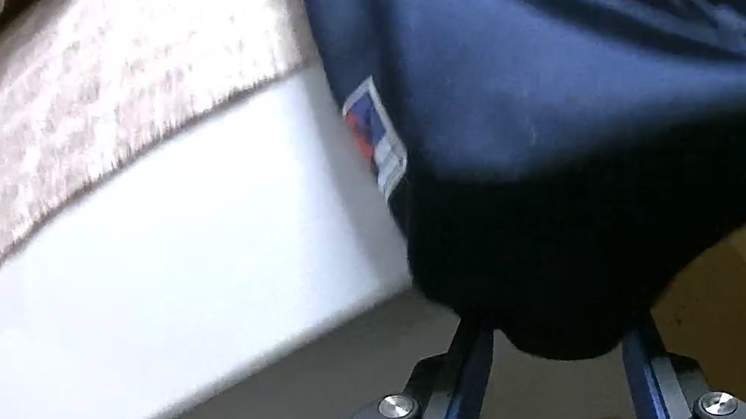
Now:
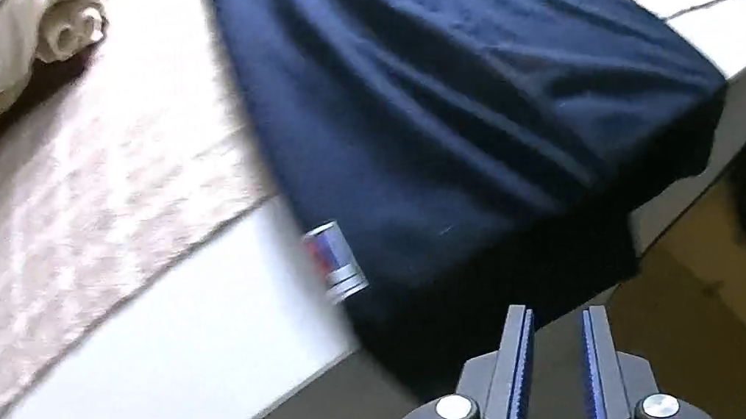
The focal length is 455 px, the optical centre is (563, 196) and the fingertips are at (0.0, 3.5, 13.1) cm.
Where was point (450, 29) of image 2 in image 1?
out of view
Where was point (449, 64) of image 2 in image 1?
out of view
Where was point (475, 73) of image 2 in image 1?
out of view
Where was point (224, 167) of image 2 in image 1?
[251, 31]
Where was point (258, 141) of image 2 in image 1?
[300, 5]
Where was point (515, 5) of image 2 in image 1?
out of view
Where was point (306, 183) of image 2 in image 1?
[350, 47]
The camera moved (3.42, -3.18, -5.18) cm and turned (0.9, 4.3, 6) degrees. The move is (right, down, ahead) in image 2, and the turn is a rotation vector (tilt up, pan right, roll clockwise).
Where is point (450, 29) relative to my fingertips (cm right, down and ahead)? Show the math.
Match in image 1: out of view, so can't triangulate
Depth: about 23.5 cm
Right of the camera: about -6.2 cm
Down from the camera: about -9.2 cm
Offset = (right, down, depth) - fingertips = (-6.2, -9.2, 23.5) - (0.0, 3.5, 13.1) = (-6.2, -12.7, 10.4) cm
If I closed now, would that point be between the fingertips? no
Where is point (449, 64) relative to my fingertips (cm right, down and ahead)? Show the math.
Match in image 1: out of view, so can't triangulate
Depth: about 22.5 cm
Right of the camera: about -5.9 cm
Down from the camera: about -6.9 cm
Offset = (right, down, depth) - fingertips = (-5.9, -6.9, 22.5) - (0.0, 3.5, 13.1) = (-5.9, -10.4, 9.4) cm
If I closed now, would that point be between the fingertips? no
